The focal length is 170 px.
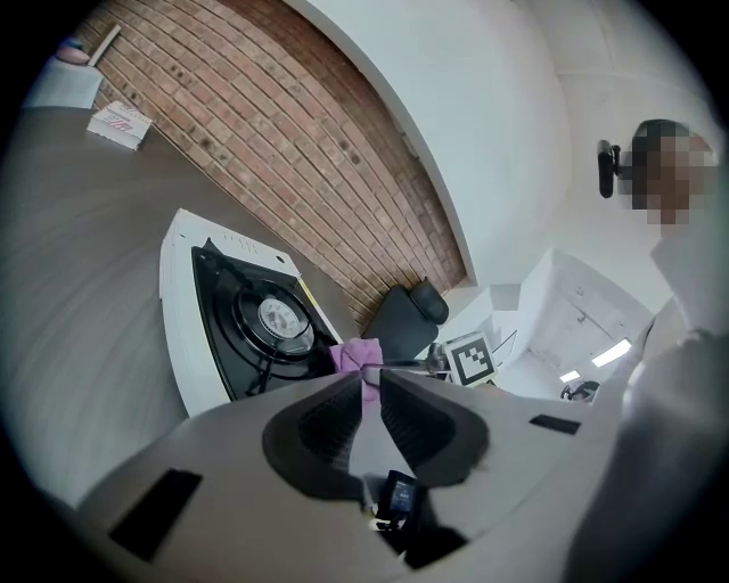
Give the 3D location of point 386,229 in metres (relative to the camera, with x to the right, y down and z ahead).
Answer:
(0.094, -0.289, 0.812)

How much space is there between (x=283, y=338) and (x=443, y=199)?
85.6 cm

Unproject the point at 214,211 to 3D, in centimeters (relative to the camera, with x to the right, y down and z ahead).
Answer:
(-43.3, -22.0, 37.1)

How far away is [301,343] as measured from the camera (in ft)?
0.740

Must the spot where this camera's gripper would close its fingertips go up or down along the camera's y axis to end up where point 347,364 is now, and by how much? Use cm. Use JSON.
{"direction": "down", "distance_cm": 6.1}

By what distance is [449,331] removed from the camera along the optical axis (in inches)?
45.74

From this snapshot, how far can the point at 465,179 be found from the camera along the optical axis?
2.089 feet

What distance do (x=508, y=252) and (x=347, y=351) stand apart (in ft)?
4.365

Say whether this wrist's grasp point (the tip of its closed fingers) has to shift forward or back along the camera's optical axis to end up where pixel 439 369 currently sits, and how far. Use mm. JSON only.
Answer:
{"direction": "forward", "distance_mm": 102}

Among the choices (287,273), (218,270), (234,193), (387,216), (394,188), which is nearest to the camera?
(218,270)

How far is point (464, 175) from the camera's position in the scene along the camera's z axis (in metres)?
0.626

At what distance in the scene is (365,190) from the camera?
2.225 ft

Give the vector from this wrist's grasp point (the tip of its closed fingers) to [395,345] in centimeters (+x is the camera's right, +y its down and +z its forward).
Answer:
(16.2, 28.7, 88.3)

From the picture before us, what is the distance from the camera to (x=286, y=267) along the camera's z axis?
0.353 meters

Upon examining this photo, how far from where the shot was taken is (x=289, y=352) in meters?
0.195

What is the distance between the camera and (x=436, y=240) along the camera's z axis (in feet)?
3.119

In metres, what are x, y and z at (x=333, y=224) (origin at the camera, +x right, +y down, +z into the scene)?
(-0.148, -0.277, 0.715)

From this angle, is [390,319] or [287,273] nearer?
[287,273]

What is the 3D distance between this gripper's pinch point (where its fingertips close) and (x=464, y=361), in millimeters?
152

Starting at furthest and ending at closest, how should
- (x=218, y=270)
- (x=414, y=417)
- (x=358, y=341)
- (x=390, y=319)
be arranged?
(x=390, y=319), (x=358, y=341), (x=218, y=270), (x=414, y=417)

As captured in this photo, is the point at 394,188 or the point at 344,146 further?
the point at 394,188

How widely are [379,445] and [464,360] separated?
0.272 metres

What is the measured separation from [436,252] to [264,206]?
0.927 meters

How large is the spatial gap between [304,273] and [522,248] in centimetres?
143.2

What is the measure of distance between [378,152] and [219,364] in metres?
0.814

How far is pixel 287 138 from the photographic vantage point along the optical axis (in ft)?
1.548

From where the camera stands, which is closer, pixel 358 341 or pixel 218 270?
pixel 218 270
